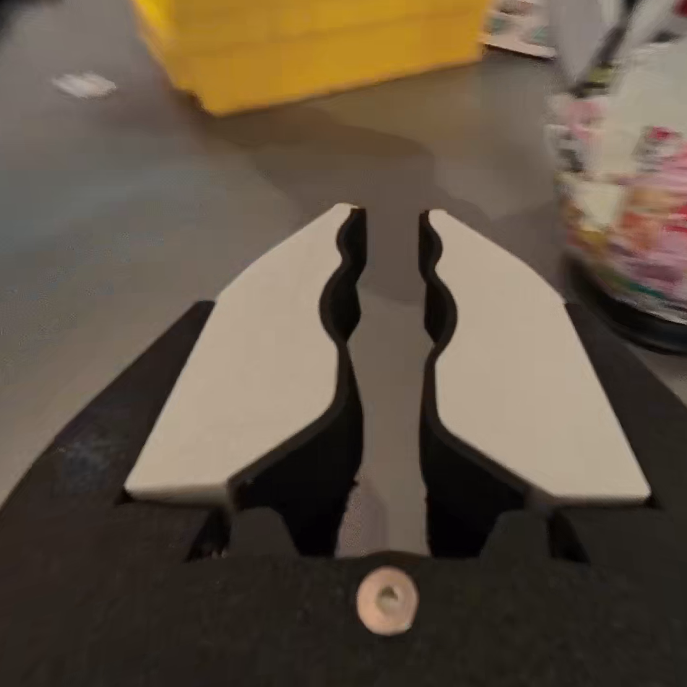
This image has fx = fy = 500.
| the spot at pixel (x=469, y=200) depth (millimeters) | 303 |
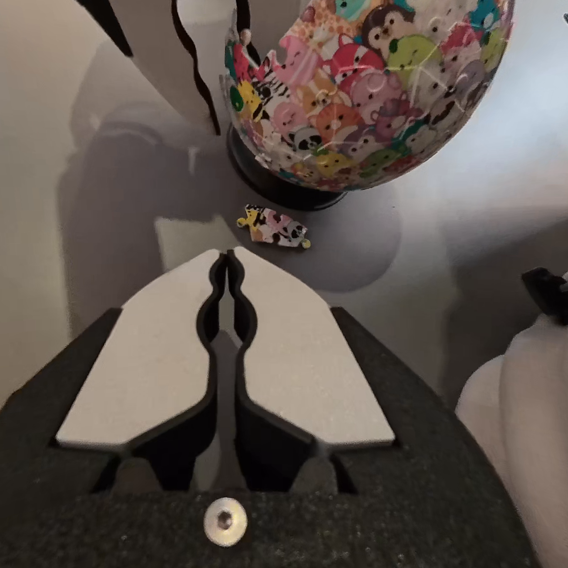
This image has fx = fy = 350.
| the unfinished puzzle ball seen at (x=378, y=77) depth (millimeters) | 131 |
